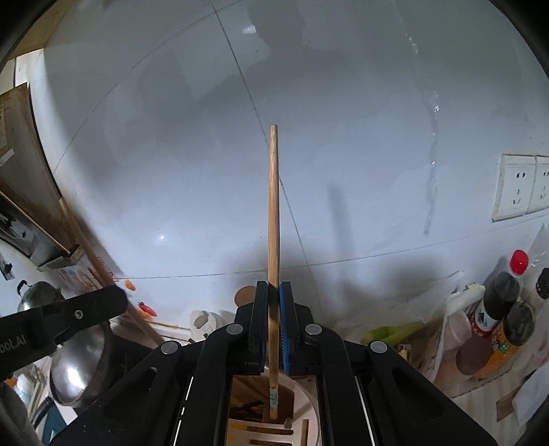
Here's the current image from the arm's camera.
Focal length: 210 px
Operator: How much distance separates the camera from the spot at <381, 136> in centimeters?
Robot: 14.9cm
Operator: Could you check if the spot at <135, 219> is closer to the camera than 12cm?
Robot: nope
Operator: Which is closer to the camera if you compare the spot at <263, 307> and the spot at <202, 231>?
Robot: the spot at <263, 307>
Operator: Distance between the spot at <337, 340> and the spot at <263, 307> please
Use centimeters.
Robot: 3.8cm
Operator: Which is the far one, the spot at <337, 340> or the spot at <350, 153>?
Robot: the spot at <350, 153>
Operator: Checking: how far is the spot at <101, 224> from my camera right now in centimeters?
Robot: 28.7cm
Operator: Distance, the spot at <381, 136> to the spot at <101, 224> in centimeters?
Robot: 42.8cm
